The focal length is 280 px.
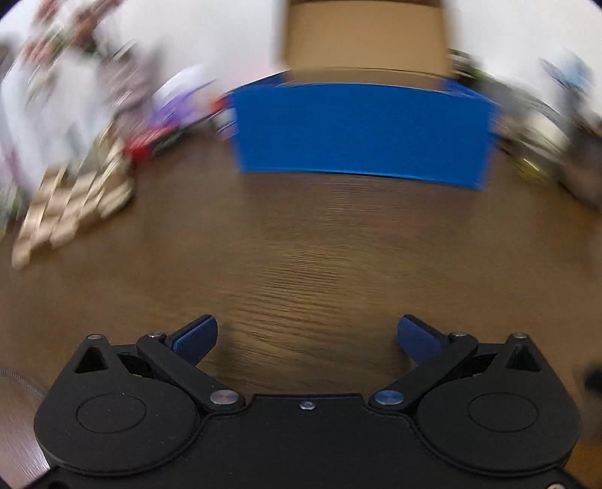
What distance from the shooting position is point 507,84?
405mm

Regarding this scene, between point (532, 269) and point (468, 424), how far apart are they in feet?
0.722

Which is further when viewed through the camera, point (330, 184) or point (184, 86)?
point (184, 86)

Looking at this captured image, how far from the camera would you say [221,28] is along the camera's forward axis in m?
0.485

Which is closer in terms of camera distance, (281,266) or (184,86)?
(281,266)

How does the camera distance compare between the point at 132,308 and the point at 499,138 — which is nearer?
the point at 132,308

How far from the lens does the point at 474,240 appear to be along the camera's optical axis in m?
0.220

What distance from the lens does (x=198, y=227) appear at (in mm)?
247

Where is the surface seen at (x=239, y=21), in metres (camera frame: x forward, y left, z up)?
(0.469, 0.155, 0.523)

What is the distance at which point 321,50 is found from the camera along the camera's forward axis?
410 mm

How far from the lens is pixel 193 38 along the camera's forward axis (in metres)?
0.510

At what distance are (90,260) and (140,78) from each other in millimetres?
540

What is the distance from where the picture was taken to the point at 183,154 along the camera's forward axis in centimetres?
39.9

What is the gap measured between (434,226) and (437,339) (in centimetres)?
16.6

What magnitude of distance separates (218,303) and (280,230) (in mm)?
87

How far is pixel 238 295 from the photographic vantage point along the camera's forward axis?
18.5cm

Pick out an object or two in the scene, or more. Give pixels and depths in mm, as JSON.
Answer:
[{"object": "open blue shoebox", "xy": [361, 132], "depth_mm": 272}]

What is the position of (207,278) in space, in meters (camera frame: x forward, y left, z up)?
(0.197, 0.073, -0.022)
